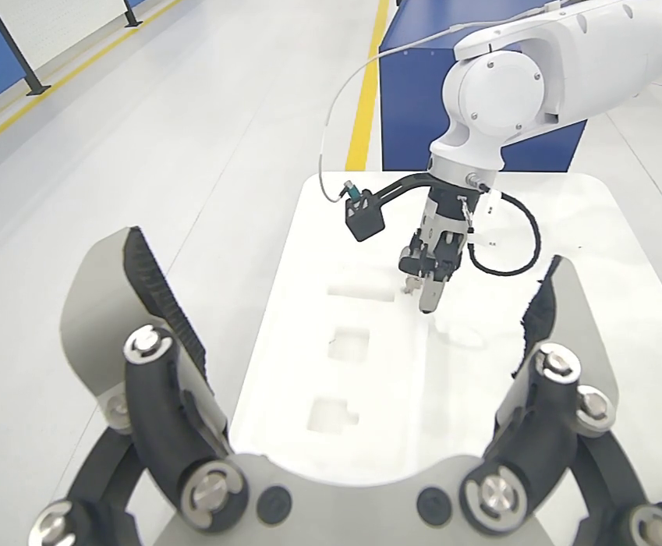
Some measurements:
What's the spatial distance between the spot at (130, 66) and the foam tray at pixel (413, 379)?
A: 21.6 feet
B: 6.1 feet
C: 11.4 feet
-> C
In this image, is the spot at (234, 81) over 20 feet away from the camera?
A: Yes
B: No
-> B
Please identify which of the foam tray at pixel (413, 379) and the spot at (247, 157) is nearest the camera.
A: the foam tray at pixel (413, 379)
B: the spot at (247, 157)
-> A
